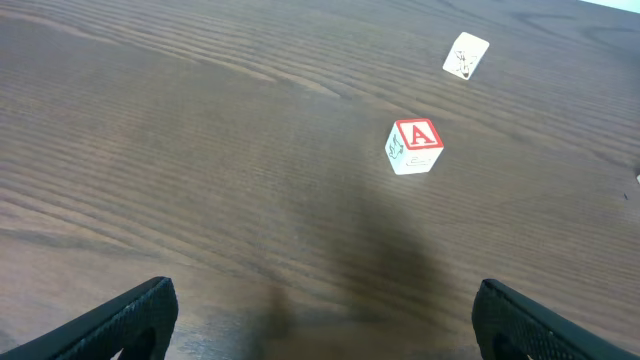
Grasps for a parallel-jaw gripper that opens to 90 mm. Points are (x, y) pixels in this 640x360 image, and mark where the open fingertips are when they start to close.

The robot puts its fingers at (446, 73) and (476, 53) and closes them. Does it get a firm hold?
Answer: Yes

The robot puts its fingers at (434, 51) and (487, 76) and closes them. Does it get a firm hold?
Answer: Yes

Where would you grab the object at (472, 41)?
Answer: [[436, 58], [485, 67]]

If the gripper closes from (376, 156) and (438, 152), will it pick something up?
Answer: Yes

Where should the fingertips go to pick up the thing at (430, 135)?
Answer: [[384, 172], [444, 164]]

